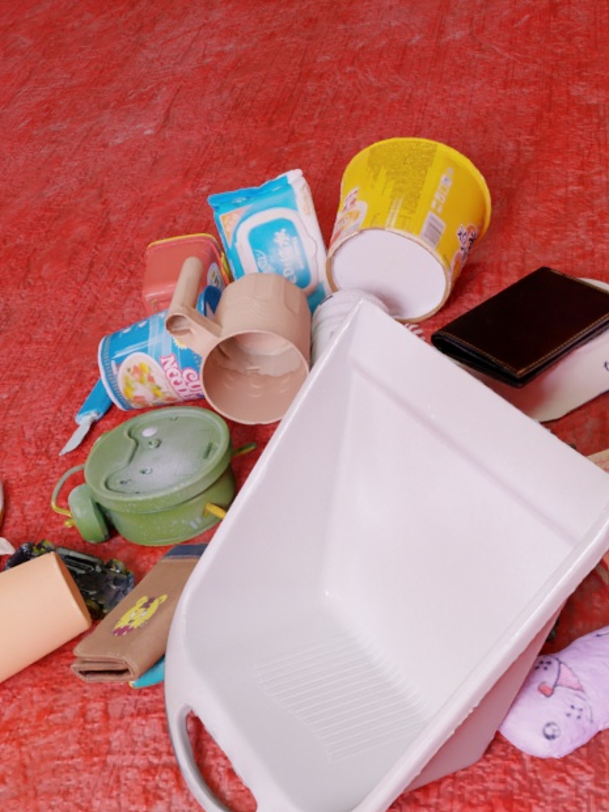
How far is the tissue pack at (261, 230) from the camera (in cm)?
109.5
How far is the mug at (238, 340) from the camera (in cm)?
94.6
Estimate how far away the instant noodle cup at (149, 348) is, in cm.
105.1
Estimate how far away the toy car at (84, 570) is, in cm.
88.3
